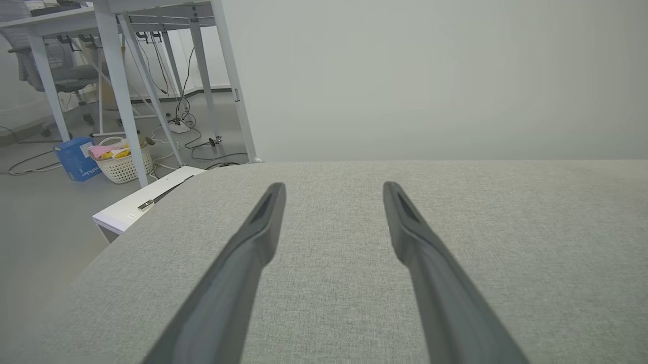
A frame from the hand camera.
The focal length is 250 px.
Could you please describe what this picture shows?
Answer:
The picture shows two grey gripper fingers over an empty, light grey fabric-like surface with a pale panel behind it, while desk legs, cables, an office chair, a basket and a box are visible in the background on the left.
How far would I have to move to get from point (191, 149) to the blue box near (76, 159) in a straight line? Use centimetres.
Answer:
57.8 centimeters
Tell me if point (396, 98) is nearer to the camera than 30 centimeters.
Answer:
nope
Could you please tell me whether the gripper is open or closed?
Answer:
The gripper is open, with a gap between its two fingers.
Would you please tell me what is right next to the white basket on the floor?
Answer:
A blue box is right next to the white basket.
